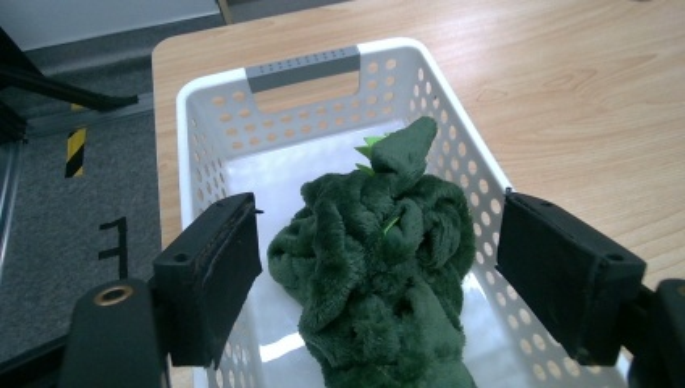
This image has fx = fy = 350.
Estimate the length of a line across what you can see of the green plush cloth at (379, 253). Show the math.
Physical span ≈ 13.1 cm
Edges: (268, 253), (474, 253)
Span in the image = 474 − 268 = 206 px
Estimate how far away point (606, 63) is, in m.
0.342
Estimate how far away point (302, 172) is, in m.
0.281
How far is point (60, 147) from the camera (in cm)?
104.0
